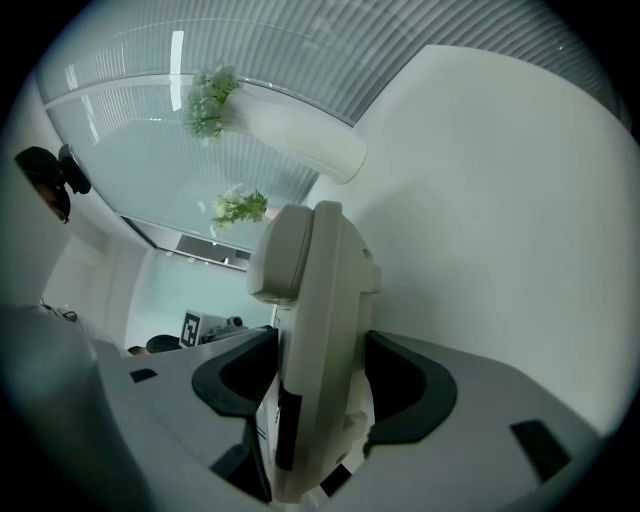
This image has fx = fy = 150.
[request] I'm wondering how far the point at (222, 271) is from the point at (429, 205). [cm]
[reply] 222.4 cm.
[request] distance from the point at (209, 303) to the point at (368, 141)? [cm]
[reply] 219.9 cm.
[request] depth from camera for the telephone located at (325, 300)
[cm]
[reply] 6.3 cm.
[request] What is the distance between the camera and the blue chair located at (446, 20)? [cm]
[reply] No blue chair in this image.
